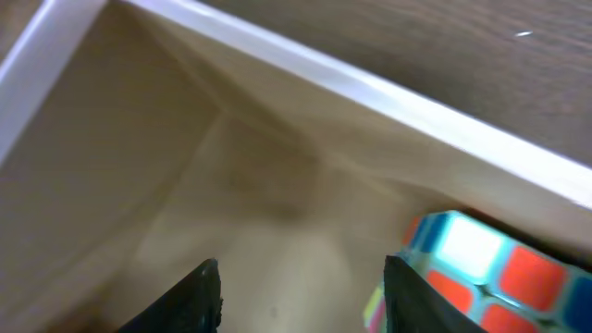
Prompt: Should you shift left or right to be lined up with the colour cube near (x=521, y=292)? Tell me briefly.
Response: In this image, the colour cube near (x=521, y=292) sits on the gripper's right.

